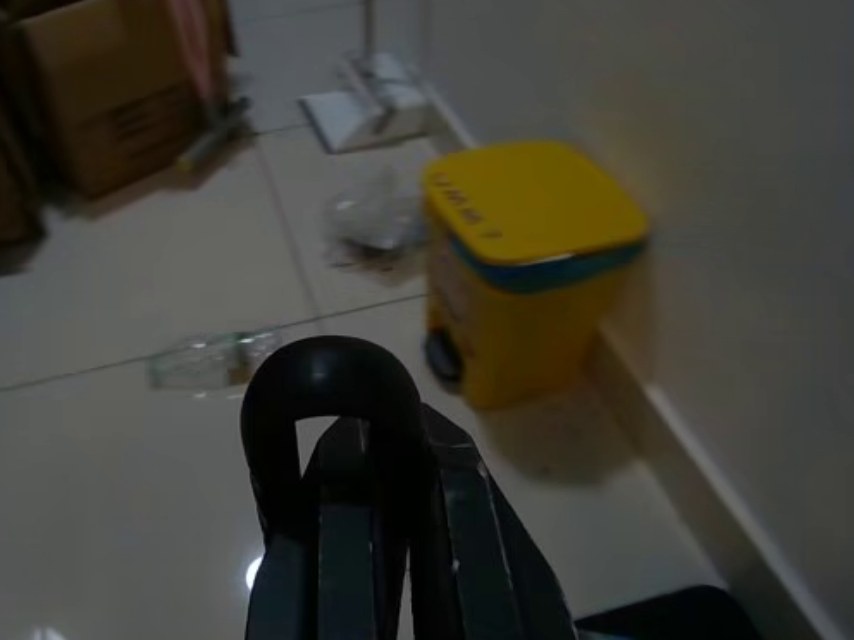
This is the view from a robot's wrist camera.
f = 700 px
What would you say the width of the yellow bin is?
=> That'd be about 231 millimetres.
